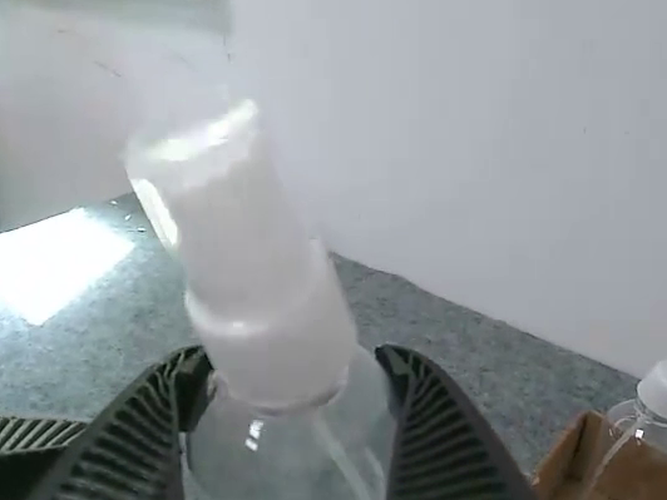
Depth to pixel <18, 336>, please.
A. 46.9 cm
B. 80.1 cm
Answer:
A
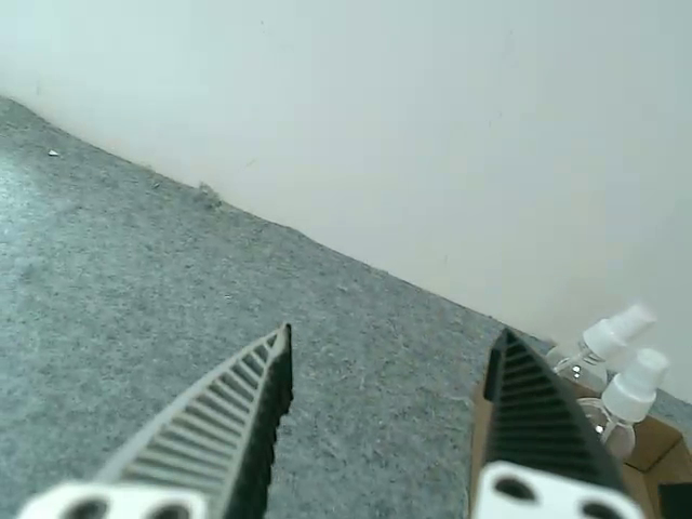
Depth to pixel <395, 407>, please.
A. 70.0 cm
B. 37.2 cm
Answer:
B
